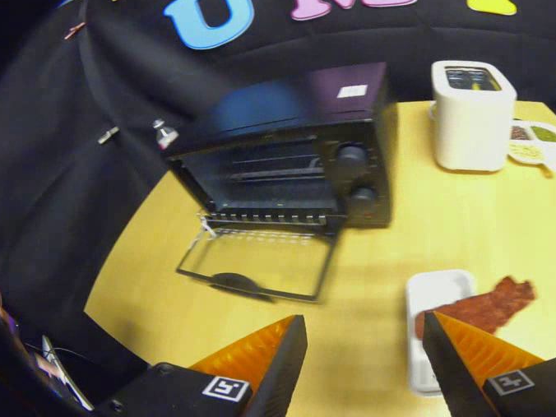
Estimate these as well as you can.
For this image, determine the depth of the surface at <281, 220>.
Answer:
approximately 42.1 cm
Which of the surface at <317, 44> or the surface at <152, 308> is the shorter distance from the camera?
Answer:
the surface at <152, 308>
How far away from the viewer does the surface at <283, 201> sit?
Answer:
approximately 45.7 cm
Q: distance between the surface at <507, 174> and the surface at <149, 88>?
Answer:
approximately 119.7 cm
